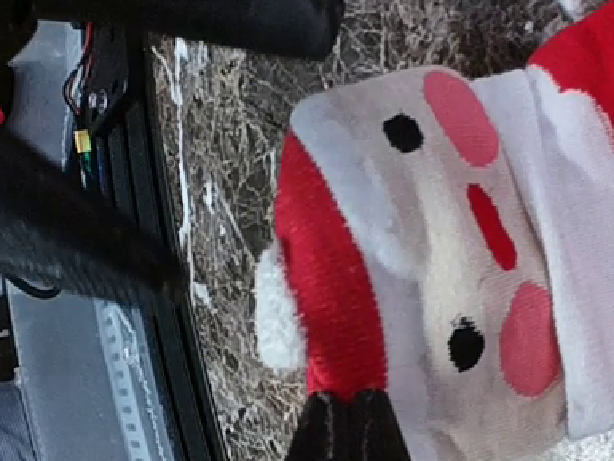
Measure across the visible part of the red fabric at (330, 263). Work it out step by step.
Physical size ≈ 1.2 cm
Endpoints: (287, 273), (360, 258)
Size in pixels = √((360 - 287)² + (273 - 258)²) = 75 px
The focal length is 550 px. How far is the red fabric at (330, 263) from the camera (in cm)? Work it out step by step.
Distance from the camera = focal length · physical size / size in pixels = 550 · 1.2 / 75 = 8.8 cm
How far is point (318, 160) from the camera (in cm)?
9.3
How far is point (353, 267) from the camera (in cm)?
8.9
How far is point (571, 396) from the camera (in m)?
0.088
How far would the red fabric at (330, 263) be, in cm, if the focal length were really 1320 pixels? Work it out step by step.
Distance from the camera = focal length · physical size / size in pixels = 1320 · 1.2 / 75 = 21.1 cm
